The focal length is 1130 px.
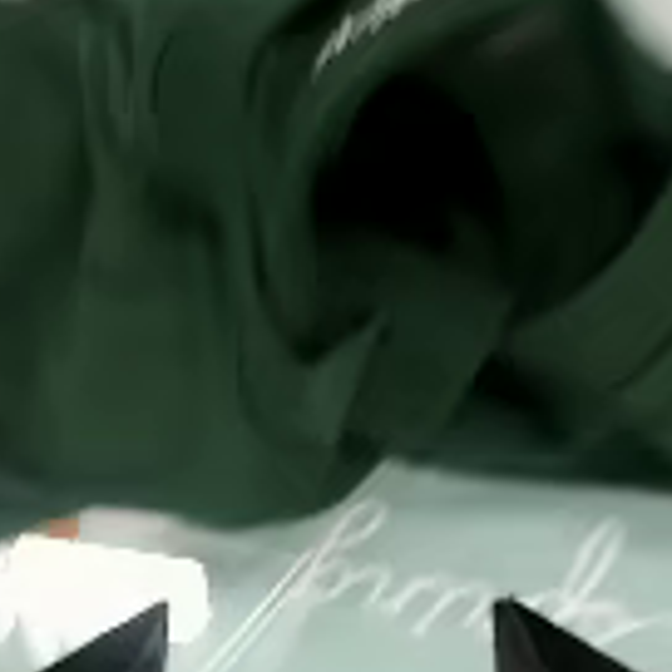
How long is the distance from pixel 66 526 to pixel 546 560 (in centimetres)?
16.0

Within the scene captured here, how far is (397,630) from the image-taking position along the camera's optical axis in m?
0.336

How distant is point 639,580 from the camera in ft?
0.990

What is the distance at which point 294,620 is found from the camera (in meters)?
0.350

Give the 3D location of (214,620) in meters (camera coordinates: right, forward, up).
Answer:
(-0.039, 0.362, -0.092)

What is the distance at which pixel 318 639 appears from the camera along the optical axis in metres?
0.349

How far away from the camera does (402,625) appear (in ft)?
1.099

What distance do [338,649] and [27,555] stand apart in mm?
116

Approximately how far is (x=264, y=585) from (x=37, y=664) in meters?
0.107

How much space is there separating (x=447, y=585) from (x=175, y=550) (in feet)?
0.297

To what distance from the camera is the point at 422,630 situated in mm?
333

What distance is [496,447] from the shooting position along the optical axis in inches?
11.39

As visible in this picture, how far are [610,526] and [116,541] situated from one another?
160 millimetres

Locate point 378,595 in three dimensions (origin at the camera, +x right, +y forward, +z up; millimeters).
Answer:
(13, 335, -78)

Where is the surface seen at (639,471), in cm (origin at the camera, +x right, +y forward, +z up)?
(7.9, 29.2, -3.5)

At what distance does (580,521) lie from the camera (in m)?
0.303

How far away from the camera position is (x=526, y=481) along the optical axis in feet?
1.002

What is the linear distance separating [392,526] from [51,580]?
0.131 meters
